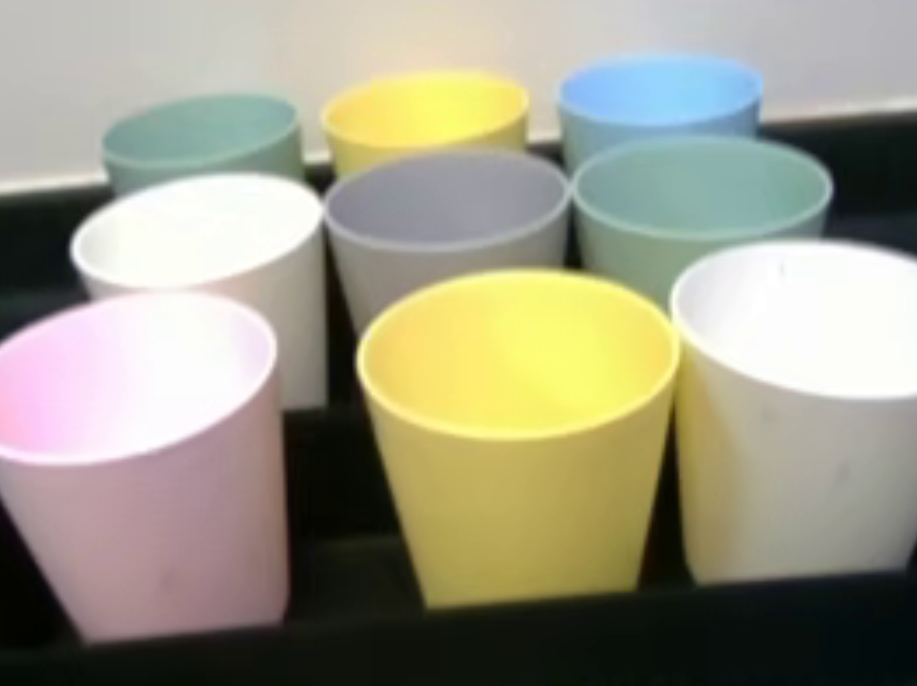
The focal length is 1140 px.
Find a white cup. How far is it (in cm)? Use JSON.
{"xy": [838, 334], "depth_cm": 33.8}
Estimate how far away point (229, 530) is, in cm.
29.2
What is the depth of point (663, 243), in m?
0.351
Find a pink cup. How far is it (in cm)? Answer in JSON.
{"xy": [120, 404], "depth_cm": 32.7}
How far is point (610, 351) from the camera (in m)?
0.326
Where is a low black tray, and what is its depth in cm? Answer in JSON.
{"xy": [369, 659], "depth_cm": 29.1}
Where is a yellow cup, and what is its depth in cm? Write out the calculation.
Position in the image: (519, 358)
Endpoints: (510, 270), (540, 598)
Span in the image = √((540 - 510)² + (598 - 270)²) = 329 px
True span ≈ 9.5 cm
Distance = focal length · true span / span in the image = 1140 · 9.5 / 329 = 32.9 cm
